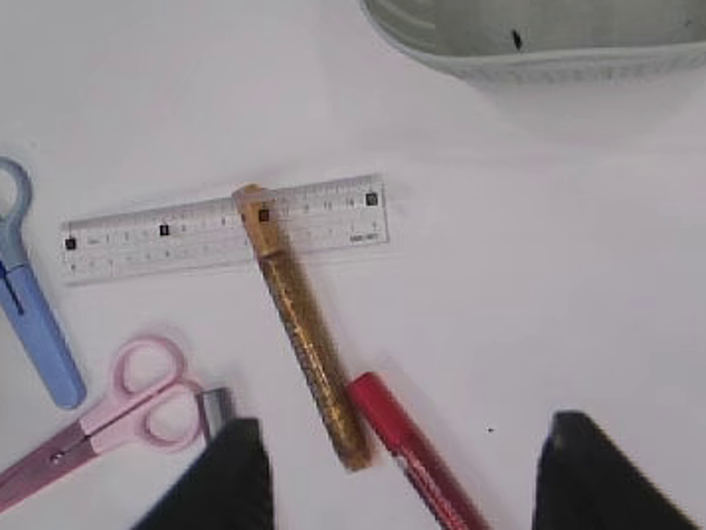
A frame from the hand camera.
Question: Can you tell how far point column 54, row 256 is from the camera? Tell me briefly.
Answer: The distance from the camera to point column 54, row 256 is 46.1 centimeters.

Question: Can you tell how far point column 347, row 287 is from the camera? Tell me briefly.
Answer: The distance from the camera to point column 347, row 287 is 41.8 centimeters.

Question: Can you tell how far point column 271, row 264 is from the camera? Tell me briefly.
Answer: The distance from the camera to point column 271, row 264 is 41.4 centimeters.

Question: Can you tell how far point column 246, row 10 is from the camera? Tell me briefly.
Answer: The distance from the camera to point column 246, row 10 is 43.5 centimeters.

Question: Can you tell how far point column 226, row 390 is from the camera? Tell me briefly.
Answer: The distance from the camera to point column 226, row 390 is 43.0 centimeters.

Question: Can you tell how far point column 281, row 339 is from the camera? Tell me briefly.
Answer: The distance from the camera to point column 281, row 339 is 42.7 centimeters.

